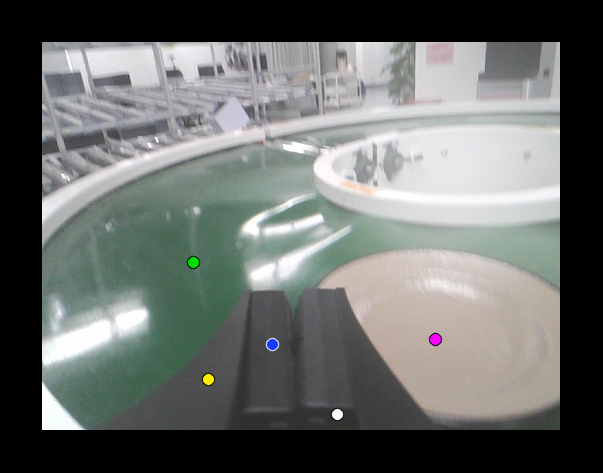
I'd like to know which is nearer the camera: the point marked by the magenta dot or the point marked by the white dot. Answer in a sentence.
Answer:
The point marked by the white dot is nearer.
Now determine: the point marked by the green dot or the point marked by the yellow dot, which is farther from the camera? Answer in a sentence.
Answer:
My answer is the point marked by the green dot.
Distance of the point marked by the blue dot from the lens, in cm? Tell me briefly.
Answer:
9 centimeters, roughly.
